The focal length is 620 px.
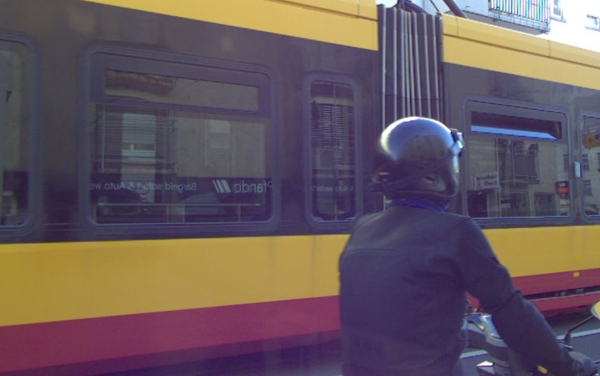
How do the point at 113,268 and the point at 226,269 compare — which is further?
the point at 226,269

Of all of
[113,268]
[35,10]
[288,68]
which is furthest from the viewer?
[288,68]

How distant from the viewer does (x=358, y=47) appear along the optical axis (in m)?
5.56

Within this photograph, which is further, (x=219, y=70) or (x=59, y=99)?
(x=59, y=99)

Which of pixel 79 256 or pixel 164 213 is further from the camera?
pixel 164 213

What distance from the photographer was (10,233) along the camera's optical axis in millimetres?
4058

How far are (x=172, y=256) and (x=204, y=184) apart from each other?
107 inches

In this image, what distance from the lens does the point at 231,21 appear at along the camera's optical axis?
4940 mm

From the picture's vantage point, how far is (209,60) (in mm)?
4776

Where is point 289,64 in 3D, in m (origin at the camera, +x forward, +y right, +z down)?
(5.13, -0.09, -0.98)

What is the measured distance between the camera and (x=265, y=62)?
5074mm

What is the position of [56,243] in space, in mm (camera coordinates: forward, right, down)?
(4182, -1611, 355)

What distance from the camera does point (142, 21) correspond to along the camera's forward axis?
14.5 ft

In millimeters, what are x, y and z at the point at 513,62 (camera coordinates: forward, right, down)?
(6700, 2328, -1316)

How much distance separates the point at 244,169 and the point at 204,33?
1119mm

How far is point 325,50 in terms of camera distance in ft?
17.7

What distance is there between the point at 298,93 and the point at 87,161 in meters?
1.81

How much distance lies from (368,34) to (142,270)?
2843mm

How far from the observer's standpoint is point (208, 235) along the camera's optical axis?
4742 mm

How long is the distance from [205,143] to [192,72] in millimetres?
2382

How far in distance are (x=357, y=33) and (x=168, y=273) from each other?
8.64 feet

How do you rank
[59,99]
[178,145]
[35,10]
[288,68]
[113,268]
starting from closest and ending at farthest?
1. [35,10]
2. [113,268]
3. [178,145]
4. [288,68]
5. [59,99]

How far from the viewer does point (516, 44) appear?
6810 mm
